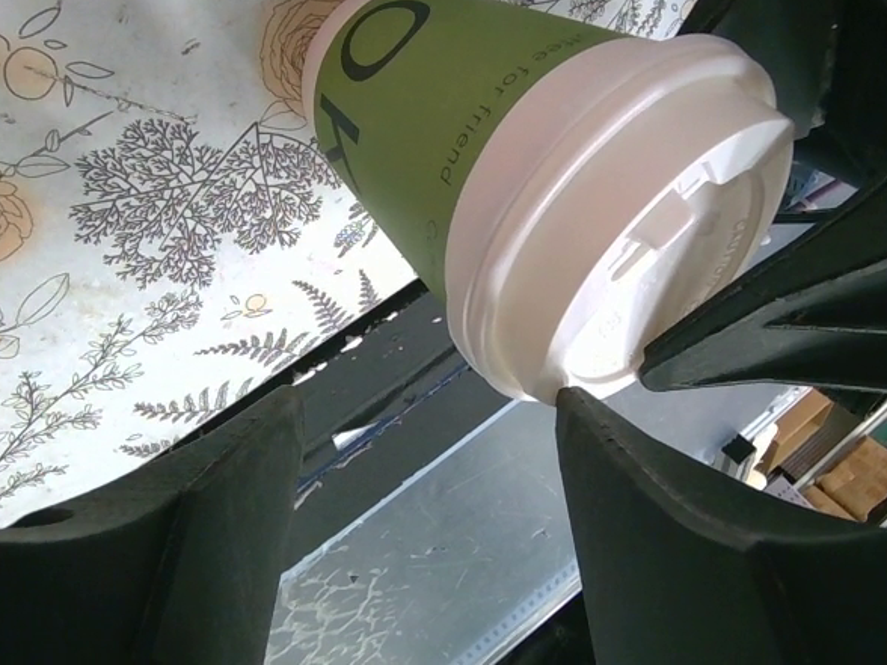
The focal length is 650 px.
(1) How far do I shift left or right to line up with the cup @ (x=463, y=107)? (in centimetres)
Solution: 0.7 cm to the right, more or less.
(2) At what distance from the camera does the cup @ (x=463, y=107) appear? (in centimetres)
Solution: Depth: 13.3 cm.
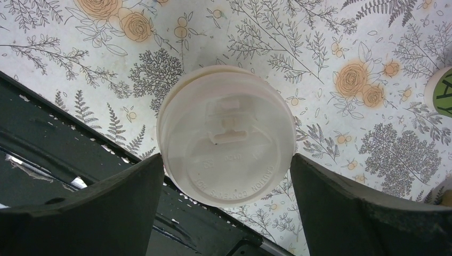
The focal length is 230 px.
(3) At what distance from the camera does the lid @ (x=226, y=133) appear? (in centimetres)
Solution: Depth: 13.1 cm.
